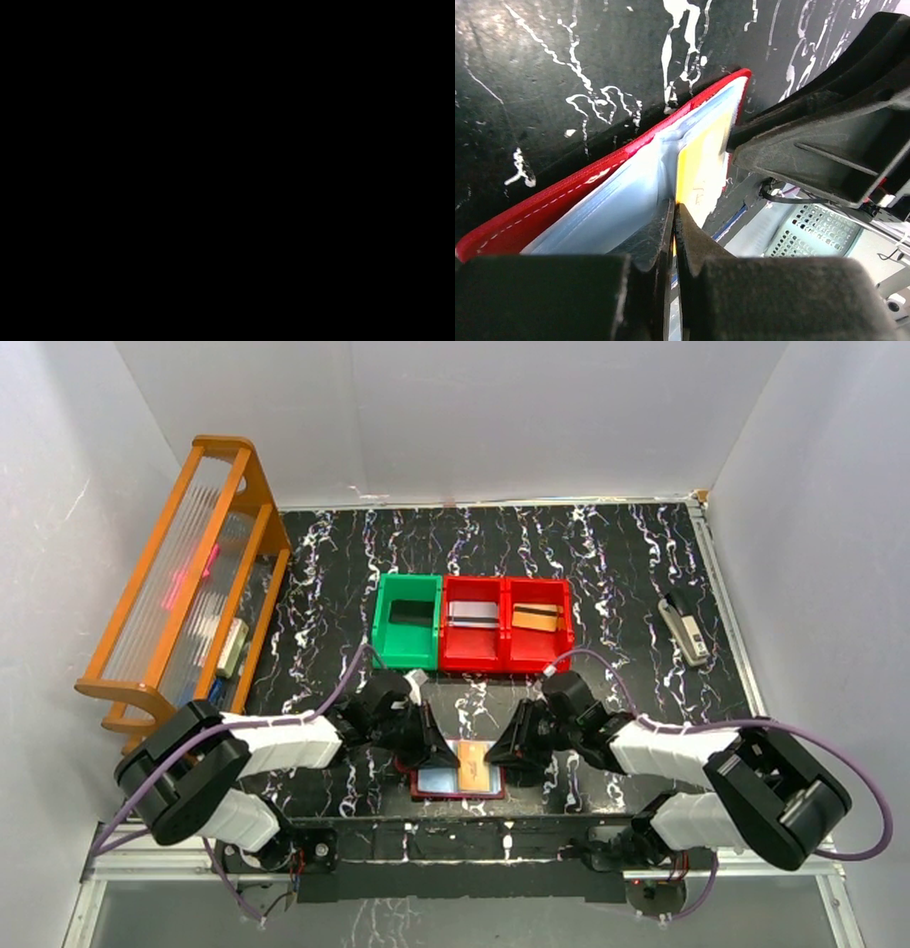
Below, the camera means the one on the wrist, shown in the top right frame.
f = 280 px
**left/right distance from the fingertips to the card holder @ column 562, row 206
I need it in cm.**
left: 3.9

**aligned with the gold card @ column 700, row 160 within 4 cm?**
yep

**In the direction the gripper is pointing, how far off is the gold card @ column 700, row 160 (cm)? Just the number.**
2.1

